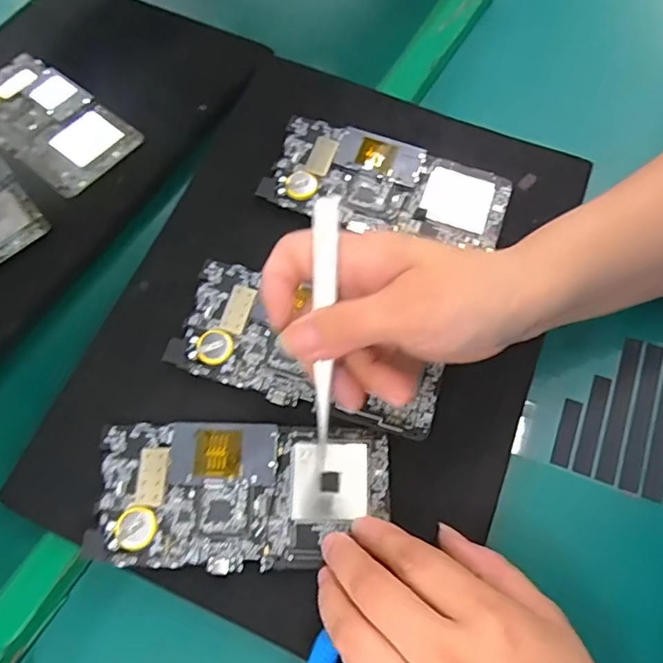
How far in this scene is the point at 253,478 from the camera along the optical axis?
0.952 ft

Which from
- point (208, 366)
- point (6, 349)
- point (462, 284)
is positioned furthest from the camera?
point (6, 349)

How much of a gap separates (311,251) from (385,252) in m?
0.03

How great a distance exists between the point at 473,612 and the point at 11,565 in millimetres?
245

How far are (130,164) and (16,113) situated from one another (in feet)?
0.34

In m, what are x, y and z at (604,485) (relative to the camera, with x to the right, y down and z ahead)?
(0.149, 0.084, 0.293)

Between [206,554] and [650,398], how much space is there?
26.5 centimetres

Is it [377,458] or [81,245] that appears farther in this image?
[81,245]

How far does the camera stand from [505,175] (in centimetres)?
36.3

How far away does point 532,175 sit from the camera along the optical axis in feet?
1.20

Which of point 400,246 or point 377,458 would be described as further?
point 377,458

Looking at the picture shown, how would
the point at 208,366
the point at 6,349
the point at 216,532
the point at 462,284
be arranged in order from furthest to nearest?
1. the point at 6,349
2. the point at 208,366
3. the point at 216,532
4. the point at 462,284

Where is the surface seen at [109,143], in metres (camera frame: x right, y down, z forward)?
(-0.161, -0.136, 0.390)

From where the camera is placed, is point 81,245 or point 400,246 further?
point 81,245

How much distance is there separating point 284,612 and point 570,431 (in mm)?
187

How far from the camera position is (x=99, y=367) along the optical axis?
34.0 cm

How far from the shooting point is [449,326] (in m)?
0.23

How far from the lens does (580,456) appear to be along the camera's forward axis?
30.1 cm

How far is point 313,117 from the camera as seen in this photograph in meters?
0.37

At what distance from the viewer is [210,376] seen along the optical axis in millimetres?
309

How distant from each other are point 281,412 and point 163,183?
0.20 m

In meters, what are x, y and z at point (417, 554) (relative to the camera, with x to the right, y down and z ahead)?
(0.038, 0.099, 0.237)

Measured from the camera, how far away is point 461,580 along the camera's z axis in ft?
0.72
